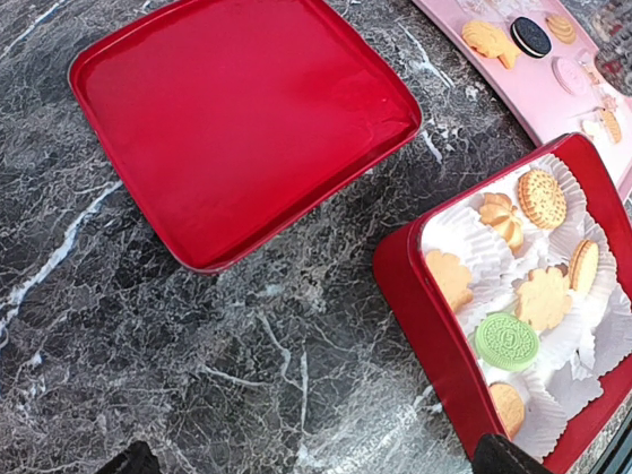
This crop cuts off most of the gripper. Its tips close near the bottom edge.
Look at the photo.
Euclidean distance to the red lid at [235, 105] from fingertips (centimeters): 21.3
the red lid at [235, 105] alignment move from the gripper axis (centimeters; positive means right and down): (-5.1, -8.2)
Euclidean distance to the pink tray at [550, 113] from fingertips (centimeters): 34.5
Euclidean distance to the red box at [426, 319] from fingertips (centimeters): 11.9
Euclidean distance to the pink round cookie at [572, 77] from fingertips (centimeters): 41.9
